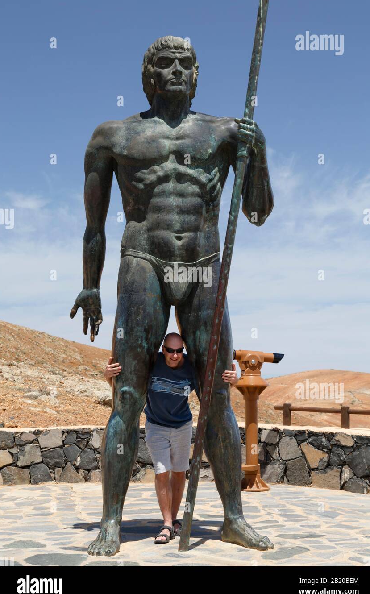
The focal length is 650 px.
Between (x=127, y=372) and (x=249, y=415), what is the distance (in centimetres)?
348

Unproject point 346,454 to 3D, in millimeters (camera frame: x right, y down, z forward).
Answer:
(1753, 1704, 7088)

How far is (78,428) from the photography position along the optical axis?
7.88 meters

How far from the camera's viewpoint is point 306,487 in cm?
729

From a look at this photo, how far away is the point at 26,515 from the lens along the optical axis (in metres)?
5.32

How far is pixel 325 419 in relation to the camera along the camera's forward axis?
83.9ft

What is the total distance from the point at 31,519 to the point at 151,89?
3336 mm

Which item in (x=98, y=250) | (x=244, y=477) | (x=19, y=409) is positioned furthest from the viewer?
(x=19, y=409)

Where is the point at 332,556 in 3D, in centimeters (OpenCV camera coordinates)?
(82, 143, 361)

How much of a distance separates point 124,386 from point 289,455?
4095 millimetres

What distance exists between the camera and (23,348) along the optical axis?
27376 mm

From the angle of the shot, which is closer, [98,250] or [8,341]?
[98,250]

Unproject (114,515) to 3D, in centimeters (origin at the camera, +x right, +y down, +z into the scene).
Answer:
(-41, 126, 378)

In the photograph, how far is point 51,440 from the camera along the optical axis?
25.5 ft

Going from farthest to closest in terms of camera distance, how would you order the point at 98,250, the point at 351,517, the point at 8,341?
the point at 8,341 → the point at 351,517 → the point at 98,250

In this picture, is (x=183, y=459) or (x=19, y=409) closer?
(x=183, y=459)

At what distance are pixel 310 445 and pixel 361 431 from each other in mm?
623

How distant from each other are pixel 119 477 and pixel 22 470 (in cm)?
425

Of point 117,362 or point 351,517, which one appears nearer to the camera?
point 117,362

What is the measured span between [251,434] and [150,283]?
374 cm

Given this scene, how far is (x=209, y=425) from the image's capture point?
13.0ft

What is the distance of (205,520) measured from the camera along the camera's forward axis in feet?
16.0
